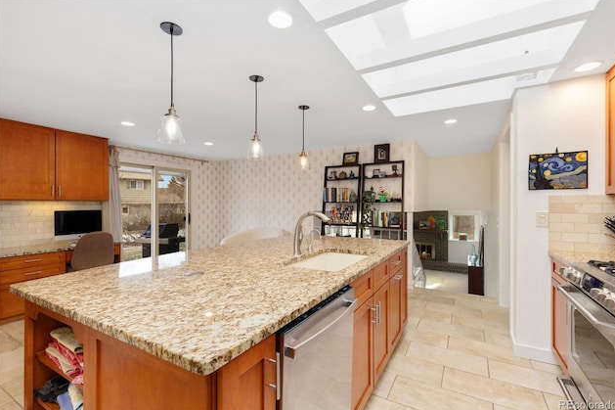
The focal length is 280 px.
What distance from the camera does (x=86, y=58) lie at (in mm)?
2006

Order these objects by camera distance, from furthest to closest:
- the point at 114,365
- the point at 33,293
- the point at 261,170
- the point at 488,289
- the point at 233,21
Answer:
the point at 261,170 > the point at 488,289 > the point at 233,21 > the point at 33,293 > the point at 114,365

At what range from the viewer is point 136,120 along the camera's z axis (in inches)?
135

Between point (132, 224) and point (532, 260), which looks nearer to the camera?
point (532, 260)

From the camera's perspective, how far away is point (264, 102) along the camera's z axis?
2.82 metres

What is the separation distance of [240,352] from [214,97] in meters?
2.54

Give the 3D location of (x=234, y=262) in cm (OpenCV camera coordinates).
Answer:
(-46, 36, 176)

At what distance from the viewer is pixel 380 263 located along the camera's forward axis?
1967 mm

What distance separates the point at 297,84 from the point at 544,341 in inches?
117

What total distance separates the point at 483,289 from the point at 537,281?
2.57 metres

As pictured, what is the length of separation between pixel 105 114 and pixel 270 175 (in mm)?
3042

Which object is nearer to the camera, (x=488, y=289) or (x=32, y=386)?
(x=32, y=386)

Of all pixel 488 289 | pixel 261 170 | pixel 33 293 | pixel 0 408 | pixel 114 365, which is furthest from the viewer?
pixel 261 170

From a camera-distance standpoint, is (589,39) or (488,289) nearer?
(589,39)

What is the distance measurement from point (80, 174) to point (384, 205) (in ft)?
14.9

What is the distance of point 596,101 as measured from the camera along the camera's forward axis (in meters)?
2.16

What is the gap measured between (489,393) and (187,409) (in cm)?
209

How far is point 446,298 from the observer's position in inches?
147

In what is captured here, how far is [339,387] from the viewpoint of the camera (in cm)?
130

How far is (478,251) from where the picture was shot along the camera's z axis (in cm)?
551

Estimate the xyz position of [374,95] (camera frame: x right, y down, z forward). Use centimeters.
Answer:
(63, -103, 264)

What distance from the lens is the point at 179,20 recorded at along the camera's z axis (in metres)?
1.59

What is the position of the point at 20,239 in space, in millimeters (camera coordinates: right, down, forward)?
(-3744, 445, 3702)
